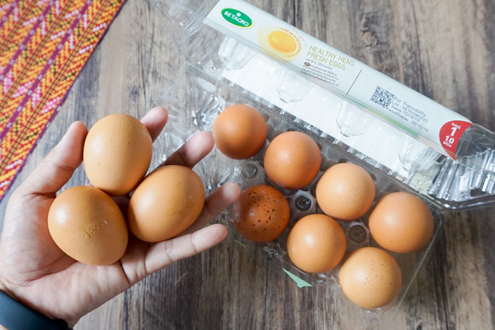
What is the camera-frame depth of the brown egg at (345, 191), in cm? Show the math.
Edge pixels: (315, 192), (375, 192)
Physical size across the view: about 4.6 cm
Apparent size = 375 - 315 = 60 px
Focal length: about 480 px
Distance from the camera = focal length * physical size / apparent size = 480 * 4.6 / 60 = 36.8 cm
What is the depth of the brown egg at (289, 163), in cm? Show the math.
Edge pixels: (292, 130), (292, 189)
Physical size across the view: about 4.6 cm
Apparent size = 189 - 130 = 59 px
Distance from the camera = focal length * physical size / apparent size = 480 * 4.6 / 59 = 37.4 cm
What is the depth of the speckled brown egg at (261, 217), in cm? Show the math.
Edge pixels: (261, 184), (261, 242)
Physical size across the view: about 4.5 cm
Apparent size = 242 - 184 = 58 px
Distance from the camera = focal length * physical size / apparent size = 480 * 4.5 / 58 = 37.2 cm
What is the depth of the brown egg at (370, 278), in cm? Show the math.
Edge pixels: (338, 278), (402, 278)
Physical size across the view: about 4.8 cm
Apparent size = 402 - 338 = 64 px
Distance from the camera = focal length * physical size / apparent size = 480 * 4.8 / 64 = 36.0 cm
